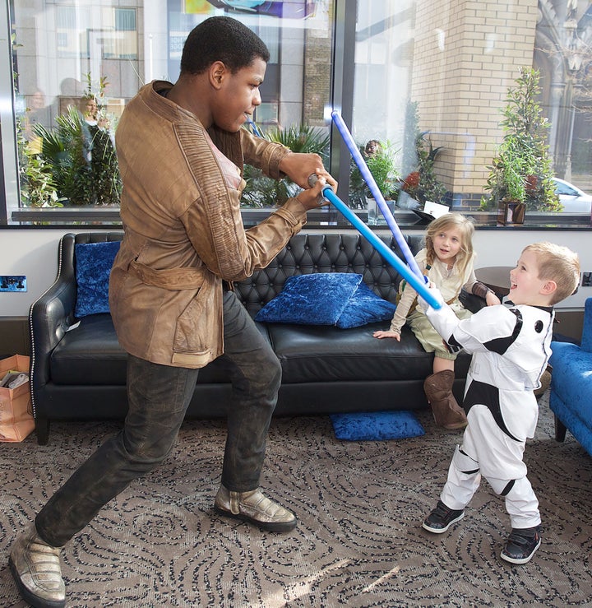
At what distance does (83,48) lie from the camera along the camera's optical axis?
3.98 metres

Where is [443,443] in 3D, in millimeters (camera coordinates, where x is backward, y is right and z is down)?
(-3053, 692, 656)

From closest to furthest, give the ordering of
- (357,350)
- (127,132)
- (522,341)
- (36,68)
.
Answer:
(127,132)
(522,341)
(357,350)
(36,68)

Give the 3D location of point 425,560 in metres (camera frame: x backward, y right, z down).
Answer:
(-2.19, 0.43, 0.86)

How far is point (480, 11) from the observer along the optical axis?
13.9ft

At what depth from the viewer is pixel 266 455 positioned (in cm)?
290

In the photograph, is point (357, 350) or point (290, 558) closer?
point (290, 558)

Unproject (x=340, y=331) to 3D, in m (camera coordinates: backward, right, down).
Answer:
(-3.20, 0.22, 0.14)

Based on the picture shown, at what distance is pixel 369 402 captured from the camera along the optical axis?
312 centimetres

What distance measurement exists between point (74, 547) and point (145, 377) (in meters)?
0.78

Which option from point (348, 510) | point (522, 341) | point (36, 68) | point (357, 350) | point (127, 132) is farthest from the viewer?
point (36, 68)

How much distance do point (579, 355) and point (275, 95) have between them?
2463mm

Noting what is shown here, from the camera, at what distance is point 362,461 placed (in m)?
2.87

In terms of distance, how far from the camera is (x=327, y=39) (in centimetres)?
415

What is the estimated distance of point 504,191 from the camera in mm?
4406

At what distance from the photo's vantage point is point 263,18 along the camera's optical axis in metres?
4.11

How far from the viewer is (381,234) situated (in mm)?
4000

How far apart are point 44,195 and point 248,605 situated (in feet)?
9.67

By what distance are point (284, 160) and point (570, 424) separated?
175cm

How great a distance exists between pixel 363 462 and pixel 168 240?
155 centimetres

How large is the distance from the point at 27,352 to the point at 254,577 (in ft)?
7.52

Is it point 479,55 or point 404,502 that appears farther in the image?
point 479,55

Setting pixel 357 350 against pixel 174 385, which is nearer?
pixel 174 385
